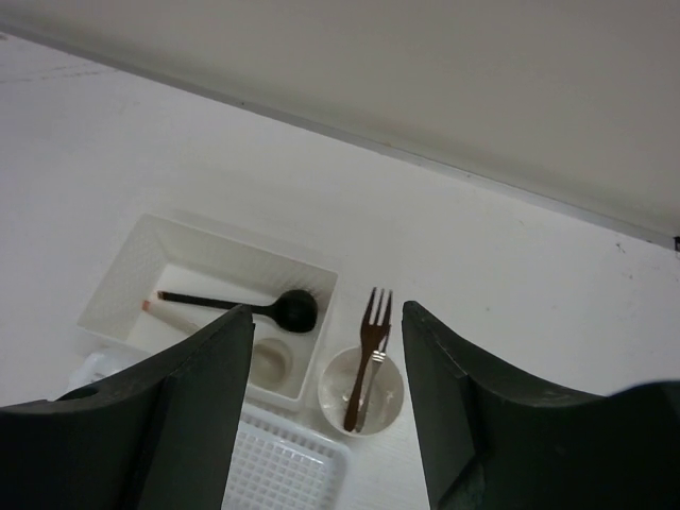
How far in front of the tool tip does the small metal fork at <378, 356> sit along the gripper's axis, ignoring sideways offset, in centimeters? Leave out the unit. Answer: 9.0
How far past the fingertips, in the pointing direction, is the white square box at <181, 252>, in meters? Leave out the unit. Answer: 0.217
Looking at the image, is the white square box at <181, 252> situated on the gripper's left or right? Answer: left
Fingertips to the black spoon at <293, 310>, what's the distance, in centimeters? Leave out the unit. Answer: 28.9
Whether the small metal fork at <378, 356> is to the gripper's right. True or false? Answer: True.
